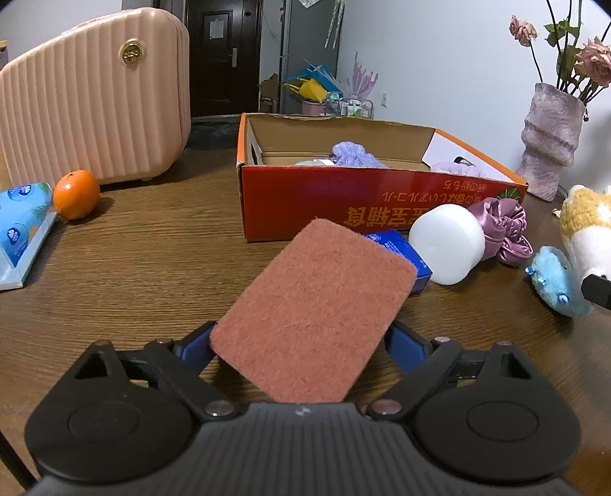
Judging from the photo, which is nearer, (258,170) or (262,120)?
(258,170)

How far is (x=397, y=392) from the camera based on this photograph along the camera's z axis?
67mm

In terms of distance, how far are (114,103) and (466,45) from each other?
1226 mm

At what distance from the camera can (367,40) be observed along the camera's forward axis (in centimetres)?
167.0

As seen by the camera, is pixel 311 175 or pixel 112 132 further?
pixel 112 132

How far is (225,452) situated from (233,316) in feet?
0.29

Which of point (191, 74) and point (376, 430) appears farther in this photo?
point (191, 74)

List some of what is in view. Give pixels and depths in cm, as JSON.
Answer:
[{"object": "sponge", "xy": [313, 309], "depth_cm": 13.0}]

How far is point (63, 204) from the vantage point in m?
0.23

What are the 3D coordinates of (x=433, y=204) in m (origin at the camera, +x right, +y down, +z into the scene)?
(0.123, -0.048, 0.250)

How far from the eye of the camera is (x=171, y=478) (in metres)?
0.04

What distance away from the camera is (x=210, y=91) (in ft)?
12.49

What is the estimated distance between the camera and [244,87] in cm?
388.4

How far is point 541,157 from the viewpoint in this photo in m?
0.41

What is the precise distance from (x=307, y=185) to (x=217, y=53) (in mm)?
4608

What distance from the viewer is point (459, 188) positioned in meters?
0.24

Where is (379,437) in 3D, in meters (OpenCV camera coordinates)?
(0.016, 0.038, 0.049)

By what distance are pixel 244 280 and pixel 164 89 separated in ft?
0.82
